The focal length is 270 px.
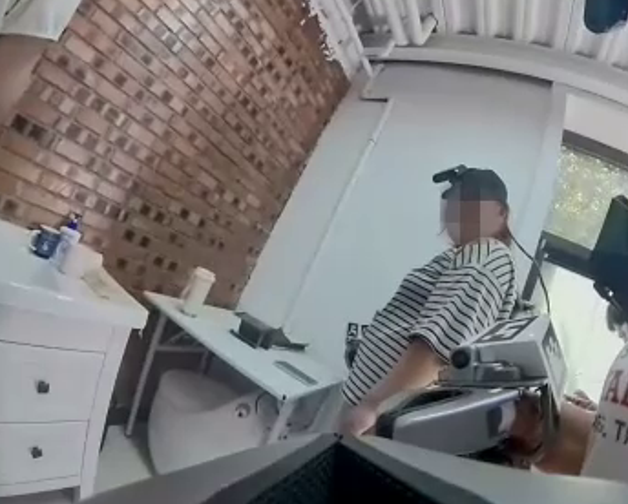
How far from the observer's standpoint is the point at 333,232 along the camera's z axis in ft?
5.789

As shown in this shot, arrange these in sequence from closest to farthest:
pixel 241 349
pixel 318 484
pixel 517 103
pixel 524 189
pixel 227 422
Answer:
pixel 318 484 → pixel 227 422 → pixel 241 349 → pixel 524 189 → pixel 517 103

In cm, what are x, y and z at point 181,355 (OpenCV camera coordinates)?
(-71.6, 53.2, 132.8)

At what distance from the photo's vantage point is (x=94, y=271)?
887 millimetres

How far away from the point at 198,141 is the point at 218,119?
17.5cm

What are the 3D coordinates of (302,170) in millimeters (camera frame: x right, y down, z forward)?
(-94, -629, 2120)

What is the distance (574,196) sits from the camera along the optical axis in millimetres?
1353

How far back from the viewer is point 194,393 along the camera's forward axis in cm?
103.1

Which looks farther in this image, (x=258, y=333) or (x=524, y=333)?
(x=258, y=333)

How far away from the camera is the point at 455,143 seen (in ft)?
5.524

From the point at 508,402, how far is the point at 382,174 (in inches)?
71.07

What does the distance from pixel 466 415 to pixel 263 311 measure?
66.04 inches

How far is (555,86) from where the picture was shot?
5.024 ft

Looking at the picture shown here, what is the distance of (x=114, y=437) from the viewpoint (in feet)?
3.110

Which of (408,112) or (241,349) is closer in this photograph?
(241,349)

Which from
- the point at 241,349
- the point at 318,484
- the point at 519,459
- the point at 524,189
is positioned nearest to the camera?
the point at 318,484

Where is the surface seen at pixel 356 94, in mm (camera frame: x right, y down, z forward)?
(354, -1388, 2268)

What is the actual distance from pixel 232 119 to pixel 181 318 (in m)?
1.123

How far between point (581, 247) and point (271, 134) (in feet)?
6.797

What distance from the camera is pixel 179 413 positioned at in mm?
891

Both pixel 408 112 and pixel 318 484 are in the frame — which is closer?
pixel 318 484

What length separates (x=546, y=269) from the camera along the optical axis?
139.3 centimetres

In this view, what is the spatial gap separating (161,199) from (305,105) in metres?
1.255
